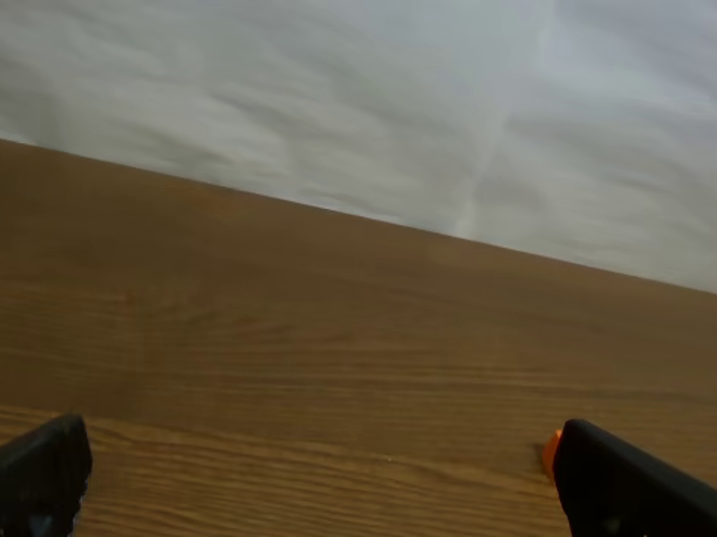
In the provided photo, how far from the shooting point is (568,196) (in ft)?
2.208

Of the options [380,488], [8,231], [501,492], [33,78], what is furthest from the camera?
[33,78]

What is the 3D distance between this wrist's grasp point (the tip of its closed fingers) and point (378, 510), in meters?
0.217

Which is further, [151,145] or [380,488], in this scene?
[151,145]

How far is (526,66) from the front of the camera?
1.903 ft

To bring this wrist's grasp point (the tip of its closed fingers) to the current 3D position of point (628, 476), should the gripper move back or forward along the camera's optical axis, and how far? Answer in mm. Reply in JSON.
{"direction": "back", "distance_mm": 18}

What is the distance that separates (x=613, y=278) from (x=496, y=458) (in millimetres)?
480

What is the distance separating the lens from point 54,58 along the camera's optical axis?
514 mm

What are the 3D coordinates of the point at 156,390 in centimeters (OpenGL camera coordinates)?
(-13.4, -8.1, -30.9)

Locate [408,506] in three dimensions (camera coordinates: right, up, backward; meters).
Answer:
(0.030, -0.143, -0.293)

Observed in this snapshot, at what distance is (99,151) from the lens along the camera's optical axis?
57.4cm

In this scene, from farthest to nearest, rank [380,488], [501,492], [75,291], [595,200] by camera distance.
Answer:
[595,200] > [75,291] > [501,492] > [380,488]

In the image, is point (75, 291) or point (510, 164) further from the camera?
point (510, 164)

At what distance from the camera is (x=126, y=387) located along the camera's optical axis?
0.992 ft

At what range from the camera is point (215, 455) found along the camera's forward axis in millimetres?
281

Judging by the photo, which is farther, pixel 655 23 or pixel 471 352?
pixel 655 23

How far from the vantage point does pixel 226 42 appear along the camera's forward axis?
20.83 inches

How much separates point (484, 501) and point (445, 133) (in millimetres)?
435

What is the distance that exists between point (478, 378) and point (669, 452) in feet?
0.528

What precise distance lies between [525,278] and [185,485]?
0.500 metres

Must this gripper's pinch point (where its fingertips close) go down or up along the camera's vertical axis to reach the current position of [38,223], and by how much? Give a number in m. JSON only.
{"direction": "up", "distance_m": 0.079}

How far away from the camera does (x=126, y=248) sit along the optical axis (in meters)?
0.436

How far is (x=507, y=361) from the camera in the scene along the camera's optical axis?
18.15 inches

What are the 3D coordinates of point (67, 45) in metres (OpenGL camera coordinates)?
(-0.323, 0.249, -0.509)

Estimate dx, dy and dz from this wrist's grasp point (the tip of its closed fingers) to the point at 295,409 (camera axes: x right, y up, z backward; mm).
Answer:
(-36, -62, -236)

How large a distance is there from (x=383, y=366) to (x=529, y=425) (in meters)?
0.122

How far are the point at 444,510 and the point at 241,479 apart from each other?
0.125 metres
